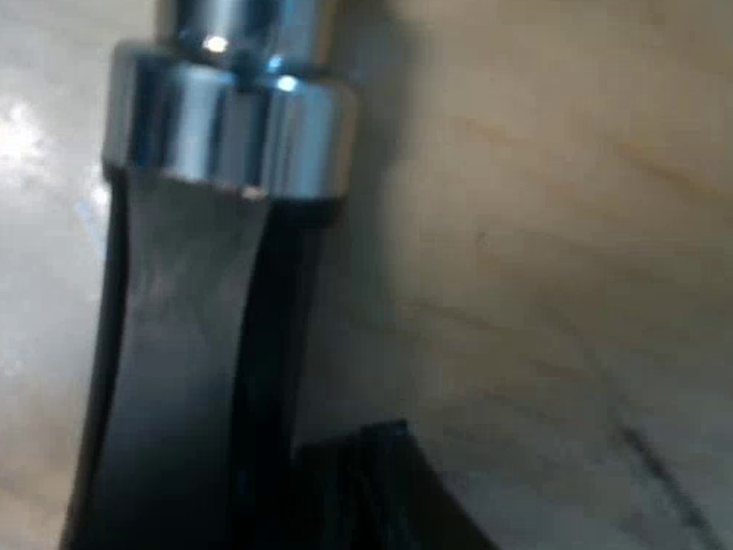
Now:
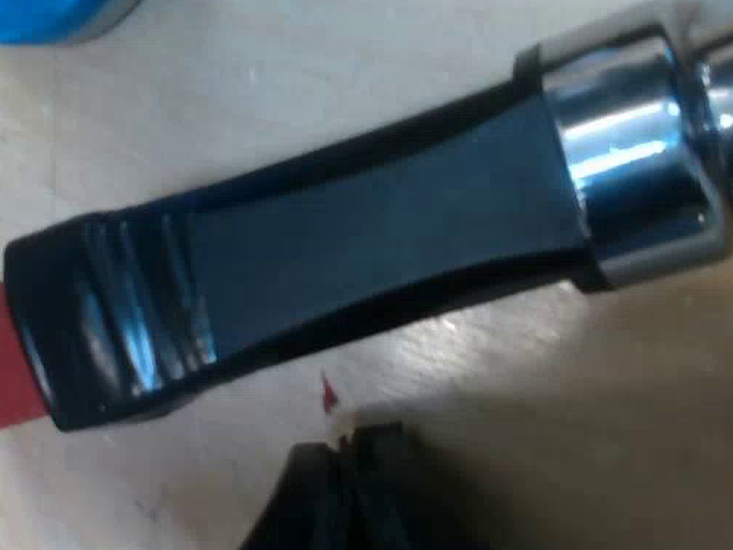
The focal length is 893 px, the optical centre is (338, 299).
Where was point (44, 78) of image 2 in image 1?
out of view
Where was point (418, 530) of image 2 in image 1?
on the gripper
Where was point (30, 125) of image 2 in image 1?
out of view
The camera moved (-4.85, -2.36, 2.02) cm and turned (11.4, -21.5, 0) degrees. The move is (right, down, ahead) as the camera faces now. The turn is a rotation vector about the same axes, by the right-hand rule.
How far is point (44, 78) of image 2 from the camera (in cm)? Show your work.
Match in image 1: out of view, so can't triangulate
Estimated depth: about 13.8 cm
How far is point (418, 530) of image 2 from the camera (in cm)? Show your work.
Match in image 1: it moves with the camera, so can't triangulate
Estimated depth: about 8.8 cm
